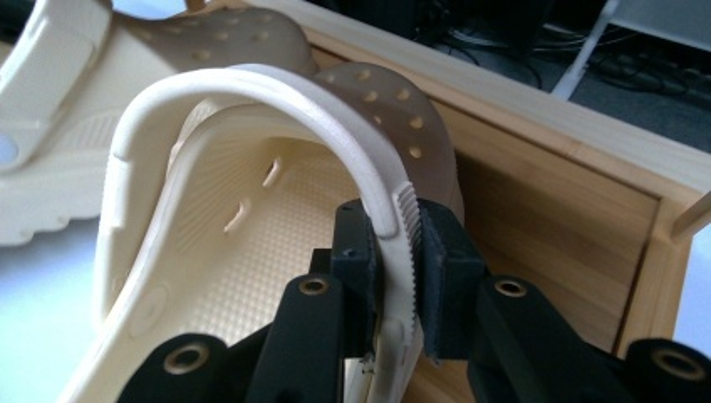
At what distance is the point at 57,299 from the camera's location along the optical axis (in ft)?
0.620

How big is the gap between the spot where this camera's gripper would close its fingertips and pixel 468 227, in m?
0.124

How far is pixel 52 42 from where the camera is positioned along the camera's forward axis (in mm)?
137

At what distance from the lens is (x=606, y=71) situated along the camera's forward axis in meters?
1.739

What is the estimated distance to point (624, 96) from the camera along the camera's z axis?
161.9 cm

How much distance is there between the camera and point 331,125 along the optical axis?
0.084m

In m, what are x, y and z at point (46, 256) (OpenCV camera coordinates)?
(-0.174, 0.031, 0.204)

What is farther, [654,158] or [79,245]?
[654,158]

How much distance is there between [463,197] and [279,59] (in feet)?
0.458

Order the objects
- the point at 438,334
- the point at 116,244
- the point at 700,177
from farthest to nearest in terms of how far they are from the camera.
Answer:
the point at 700,177, the point at 116,244, the point at 438,334

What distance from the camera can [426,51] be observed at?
15.49 inches

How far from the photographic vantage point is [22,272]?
0.198 m

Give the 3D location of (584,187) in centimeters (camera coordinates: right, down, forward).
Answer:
(15.3, -0.9, 24.2)

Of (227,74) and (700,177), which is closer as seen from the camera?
(227,74)

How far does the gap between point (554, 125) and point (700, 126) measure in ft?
5.691

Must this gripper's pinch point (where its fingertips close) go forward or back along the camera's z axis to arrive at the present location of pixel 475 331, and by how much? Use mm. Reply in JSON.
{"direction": "back", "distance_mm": 37}

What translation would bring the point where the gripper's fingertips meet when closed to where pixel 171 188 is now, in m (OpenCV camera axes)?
(-0.076, -0.011, 0.021)

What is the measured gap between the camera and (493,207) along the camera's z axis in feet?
0.756

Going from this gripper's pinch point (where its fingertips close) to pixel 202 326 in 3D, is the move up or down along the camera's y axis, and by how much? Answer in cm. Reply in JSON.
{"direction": "down", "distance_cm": 5.3}

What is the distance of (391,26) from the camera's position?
4.955 ft

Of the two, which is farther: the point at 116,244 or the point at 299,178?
the point at 299,178

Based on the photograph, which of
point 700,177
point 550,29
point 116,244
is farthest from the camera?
point 550,29

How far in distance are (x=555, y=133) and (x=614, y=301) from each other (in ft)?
0.437

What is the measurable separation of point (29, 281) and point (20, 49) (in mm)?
130

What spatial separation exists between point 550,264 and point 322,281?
0.179 m

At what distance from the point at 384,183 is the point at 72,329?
0.187 metres

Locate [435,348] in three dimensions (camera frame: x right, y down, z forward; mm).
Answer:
(17, 32, 78)
